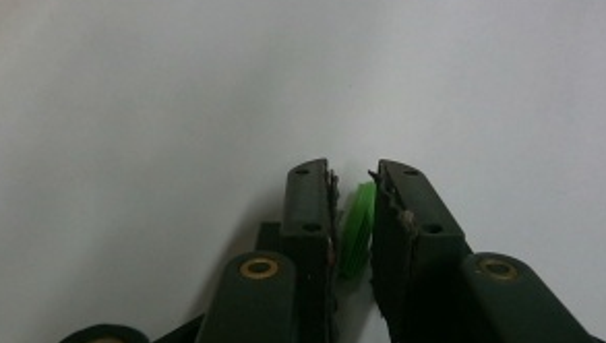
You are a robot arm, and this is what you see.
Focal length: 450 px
The point at [540, 269] has a depth from the camera of 113 millimeters.
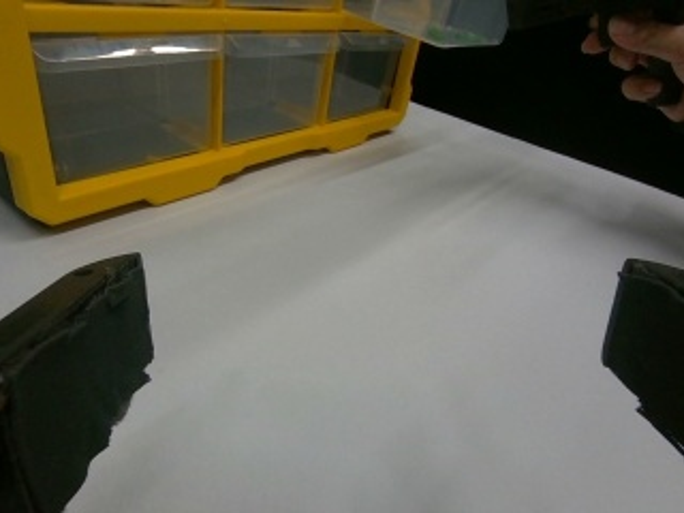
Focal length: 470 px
The point at [234, 449] has a depth from the camera of 178 millimeters.
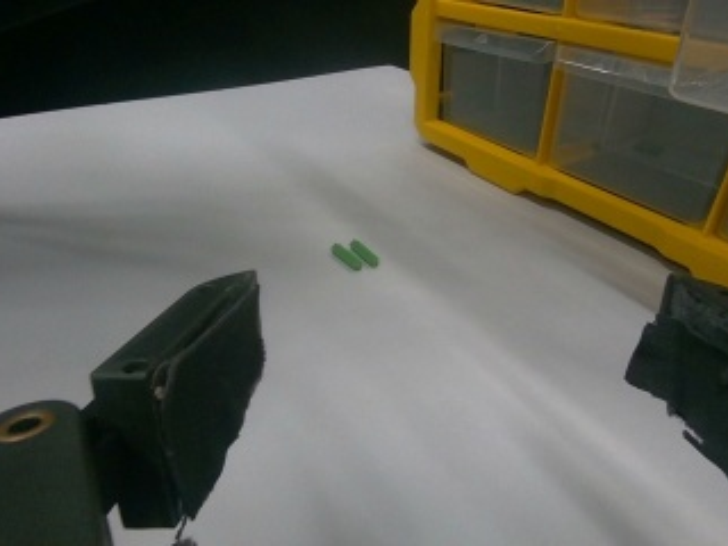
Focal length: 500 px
The point at [369, 137] has a depth from the camera of 465 millimeters.
